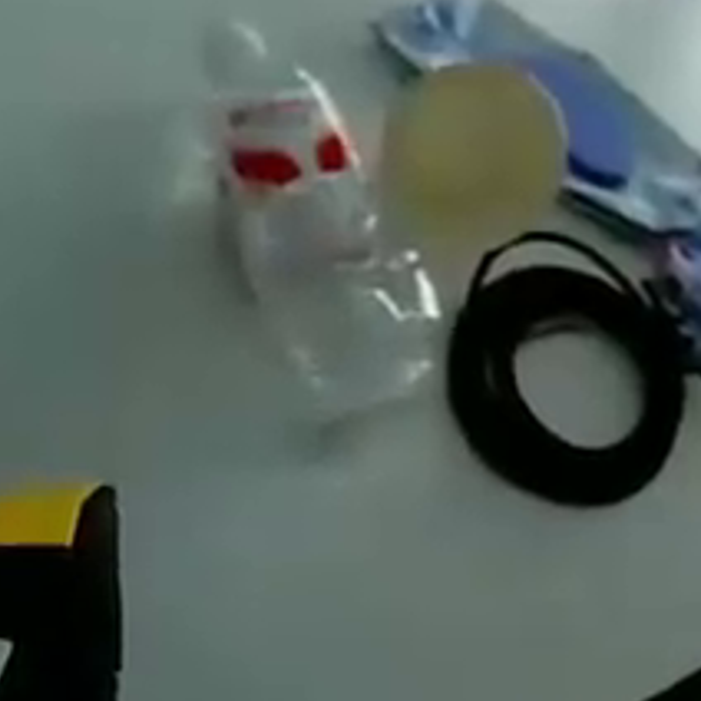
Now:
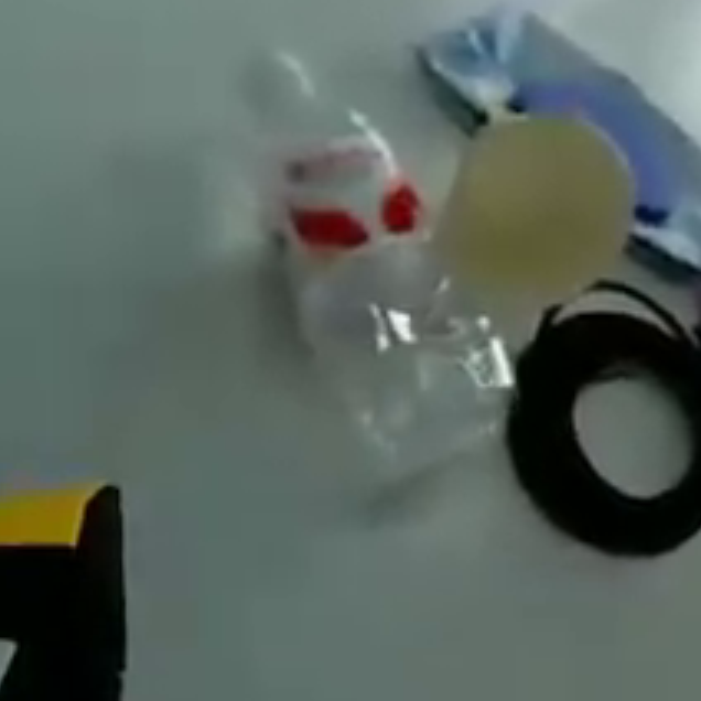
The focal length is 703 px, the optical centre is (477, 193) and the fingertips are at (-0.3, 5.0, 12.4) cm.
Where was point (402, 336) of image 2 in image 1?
[341, 278]
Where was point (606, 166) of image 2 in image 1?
[540, 114]
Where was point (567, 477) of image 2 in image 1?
[509, 425]
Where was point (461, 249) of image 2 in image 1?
[396, 191]
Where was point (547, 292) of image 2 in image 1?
[482, 235]
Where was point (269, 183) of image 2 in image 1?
[215, 133]
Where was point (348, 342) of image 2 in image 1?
[290, 286]
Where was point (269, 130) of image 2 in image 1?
[221, 89]
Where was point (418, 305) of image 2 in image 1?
[356, 249]
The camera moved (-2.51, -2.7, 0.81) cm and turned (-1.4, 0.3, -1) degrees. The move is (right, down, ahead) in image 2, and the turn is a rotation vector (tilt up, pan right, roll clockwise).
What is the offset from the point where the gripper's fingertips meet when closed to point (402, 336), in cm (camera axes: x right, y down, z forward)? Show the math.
Match in image 1: (341, 278)
Lens distortion: small
Corrected for the turn = (341, 278) rotated by (1.4, -0.3, 1) degrees = (336, 258)
Parallax in y = 258 − 336 = -78 px
Pixels from centre = 258 − 193 = 65 px
Depth = (focal length × move down − pixels from centre × move ahead) / parallax = (703 × (-2.7) − 65 × 0.81) / (-78) = (-1898.1 − 52.65) / (-78) = -1950.75 / (-78) = 25.0 cm
Right of the camera = (x − centre x) × depth / focal length = (402 − 477) × 25.0 / 703 = -2.7 cm
Down from the camera = (y − centre y) × depth / focal length = (336 − 193) × 25.0 / 703 = 5.1 cm
From the fingertips = (right, down, depth) − fingertips = (-2.7, 5.1, 25.0) − (-0.3, 5.0, 12.4) = (-2.4, 0.1, 12.6) cm
Is that point where the fingertips would close? no
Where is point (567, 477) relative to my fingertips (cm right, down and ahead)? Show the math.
Match in image 1: (509, 425)
Lens distortion: too large to triangulate
Estimated depth ≈ 24.8 cm
Right of the camera ≈ 3.4 cm
Down from the camera ≈ 10.7 cm
From the fingertips = (right, down, depth) − fingertips = (3.4, 10.7, 24.8) − (-0.3, 5.0, 12.4) = (3.7, 5.7, 12.4) cm
Is that point where the fingertips would close? no
